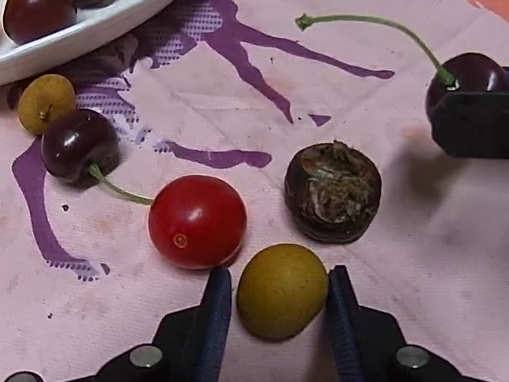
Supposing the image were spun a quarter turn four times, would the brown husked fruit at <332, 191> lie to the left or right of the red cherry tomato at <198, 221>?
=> Right
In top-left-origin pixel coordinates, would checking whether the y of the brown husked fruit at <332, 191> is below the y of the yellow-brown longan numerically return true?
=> Yes
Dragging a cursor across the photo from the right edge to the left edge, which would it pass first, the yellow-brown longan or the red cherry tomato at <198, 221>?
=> The yellow-brown longan
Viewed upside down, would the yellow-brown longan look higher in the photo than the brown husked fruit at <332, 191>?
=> Yes
